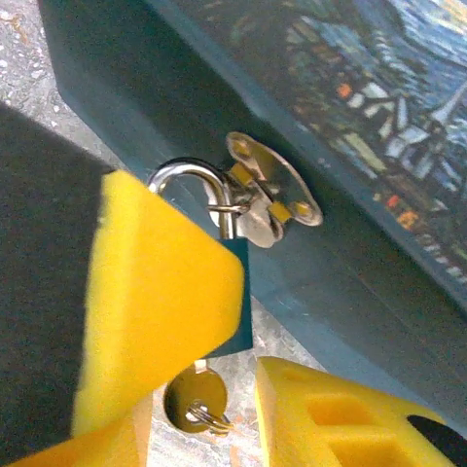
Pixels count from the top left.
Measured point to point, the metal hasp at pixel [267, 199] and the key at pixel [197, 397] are 5 cm apart.
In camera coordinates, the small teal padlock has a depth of 8 cm.
